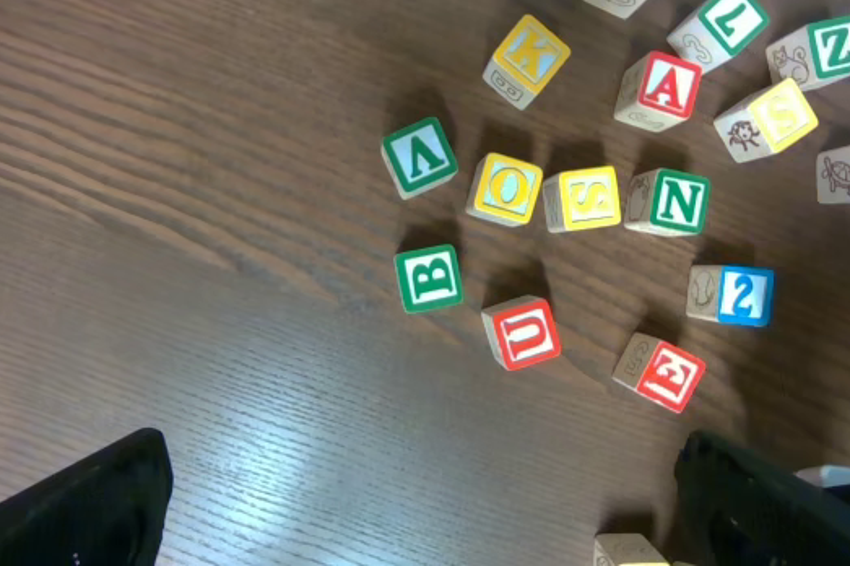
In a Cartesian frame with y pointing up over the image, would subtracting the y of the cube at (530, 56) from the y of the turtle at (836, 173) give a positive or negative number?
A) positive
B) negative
B) negative

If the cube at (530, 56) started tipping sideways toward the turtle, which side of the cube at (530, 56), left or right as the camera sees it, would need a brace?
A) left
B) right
B) right

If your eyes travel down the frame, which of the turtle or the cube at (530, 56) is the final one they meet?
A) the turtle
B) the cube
A) the turtle

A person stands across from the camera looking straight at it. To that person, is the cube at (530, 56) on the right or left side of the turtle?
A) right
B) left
A) right

